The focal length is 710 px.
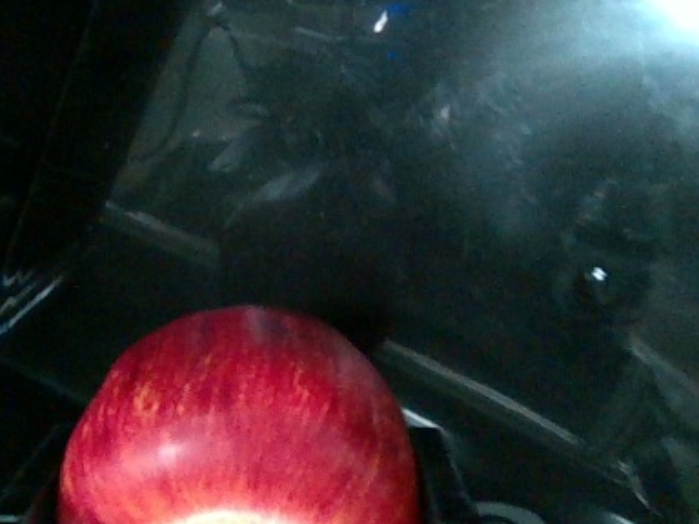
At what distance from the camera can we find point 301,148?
181mm

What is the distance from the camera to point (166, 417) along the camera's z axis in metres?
0.120

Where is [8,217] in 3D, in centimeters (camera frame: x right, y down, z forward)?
(-9.5, -1.2, 18.8)

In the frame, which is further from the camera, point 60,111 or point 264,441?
point 60,111

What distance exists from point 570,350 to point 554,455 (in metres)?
0.033

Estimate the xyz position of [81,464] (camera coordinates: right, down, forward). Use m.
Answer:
(-0.047, 0.036, 0.123)

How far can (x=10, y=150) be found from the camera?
169 mm

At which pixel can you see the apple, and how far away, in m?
[235,484], 0.117 m

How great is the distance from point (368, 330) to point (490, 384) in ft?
0.121

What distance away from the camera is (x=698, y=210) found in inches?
7.02

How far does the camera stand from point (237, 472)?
11.7 cm

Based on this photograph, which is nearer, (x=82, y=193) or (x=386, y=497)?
(x=386, y=497)

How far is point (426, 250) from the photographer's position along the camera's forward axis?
189 mm

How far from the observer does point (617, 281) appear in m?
0.187

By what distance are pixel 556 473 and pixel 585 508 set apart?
1.4 centimetres

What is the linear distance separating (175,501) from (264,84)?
0.103 metres

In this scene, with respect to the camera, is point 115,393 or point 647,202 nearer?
point 115,393

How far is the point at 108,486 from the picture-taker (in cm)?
11.9
